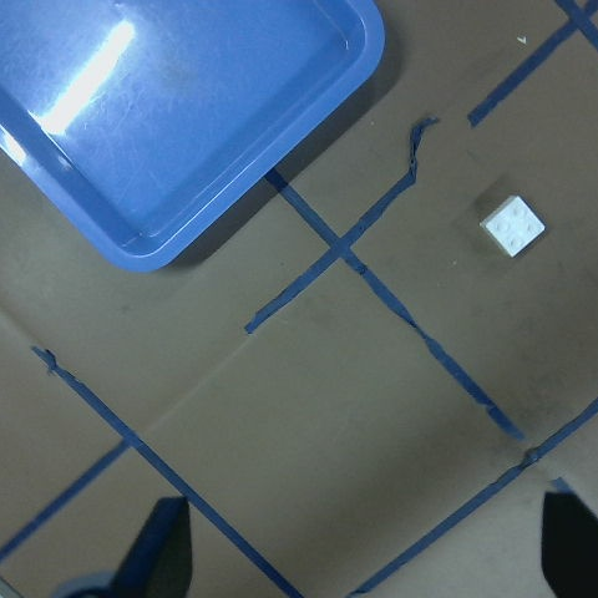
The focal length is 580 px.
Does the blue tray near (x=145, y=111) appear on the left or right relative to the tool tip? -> left
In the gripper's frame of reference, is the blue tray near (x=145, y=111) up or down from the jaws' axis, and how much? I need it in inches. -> up 6.6
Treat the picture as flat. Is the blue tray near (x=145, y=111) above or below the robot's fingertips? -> above
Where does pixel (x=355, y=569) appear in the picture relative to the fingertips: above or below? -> below
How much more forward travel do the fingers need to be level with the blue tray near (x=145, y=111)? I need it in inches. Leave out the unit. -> 11.9
